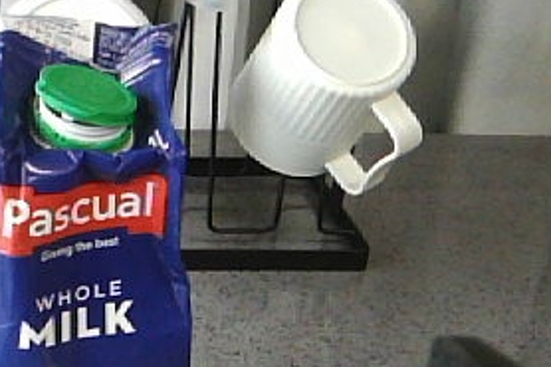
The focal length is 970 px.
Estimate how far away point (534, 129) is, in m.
0.800
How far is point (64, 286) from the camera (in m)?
0.286
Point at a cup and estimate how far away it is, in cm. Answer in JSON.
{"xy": [326, 72], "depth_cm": 49.5}
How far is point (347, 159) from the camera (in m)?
0.559
